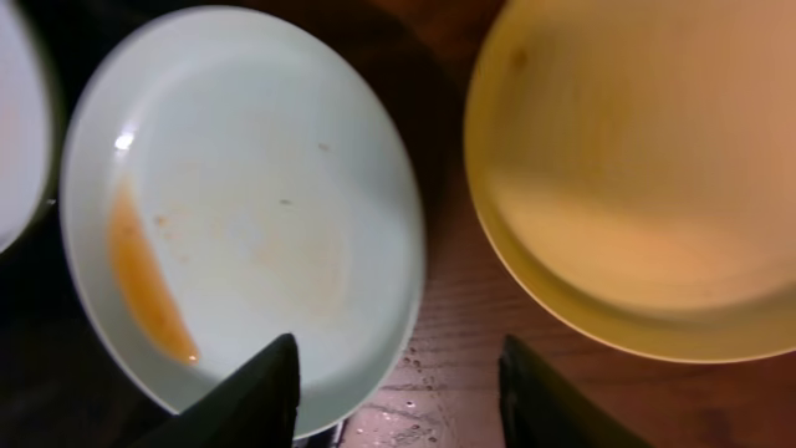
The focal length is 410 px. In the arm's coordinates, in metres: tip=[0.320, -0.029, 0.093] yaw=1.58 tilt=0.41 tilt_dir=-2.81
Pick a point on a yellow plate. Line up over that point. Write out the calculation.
Yellow plate: pixel (750, 335)
Where the gripper would land: (423, 286)
Offset right in the picture ~ 0.137 m
Offset up in the picture ~ -0.015 m
Picture right, in the arm's axes = (cos(yaw), sin(yaw)) = (cos(1.58), sin(1.58)) = (-0.009, 1.000)
Picture up, in the arm's axes = (-sin(yaw), cos(yaw)) = (-1.000, -0.009)
Move = offset right * picture right + offset up * picture up = 0.137 * (-0.009, 1.000) + (-0.015) * (-1.000, -0.009) = (0.014, 0.137) m
New position = tip + move = (0.320, -0.029) + (0.014, 0.137) = (0.334, 0.108) m
Distance to move = sqrt(0.014**2 + 0.137**2) = 0.138 m
Already lined up (within 0.02 m)? 0.138 >= 0.02, so no
